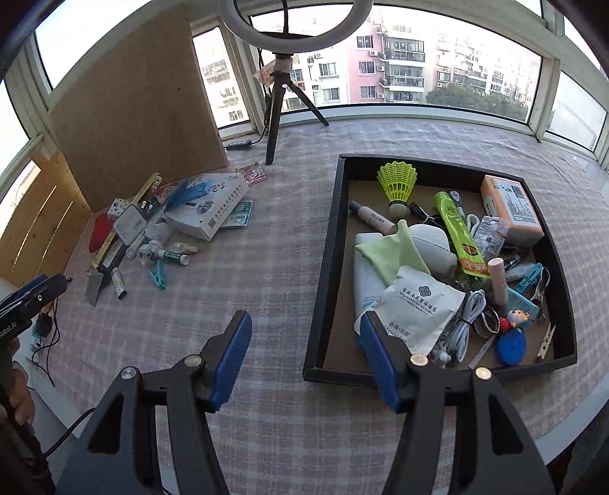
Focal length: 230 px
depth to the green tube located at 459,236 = 23.5 centimetres.
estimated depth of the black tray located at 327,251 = 25.4 centimetres.
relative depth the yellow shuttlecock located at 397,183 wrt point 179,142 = -11.3 centimetres.
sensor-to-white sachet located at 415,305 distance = 19.8 centimetres.
